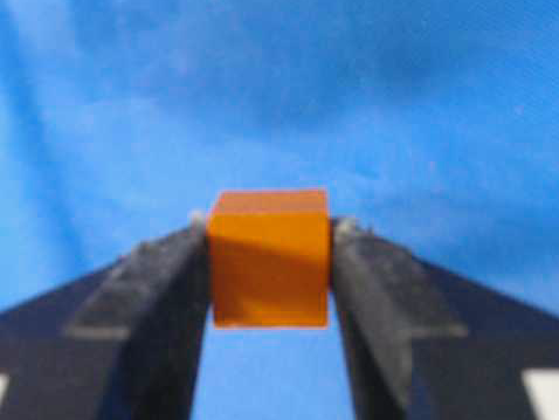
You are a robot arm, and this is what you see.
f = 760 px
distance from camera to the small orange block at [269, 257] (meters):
0.153
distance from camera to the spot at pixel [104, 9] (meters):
0.226
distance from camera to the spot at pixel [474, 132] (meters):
0.223
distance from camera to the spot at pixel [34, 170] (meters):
0.236
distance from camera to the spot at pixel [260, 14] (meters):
0.223
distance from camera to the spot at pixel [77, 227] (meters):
0.239
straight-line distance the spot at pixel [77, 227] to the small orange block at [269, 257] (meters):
0.105
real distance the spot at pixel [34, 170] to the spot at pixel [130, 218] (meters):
0.033
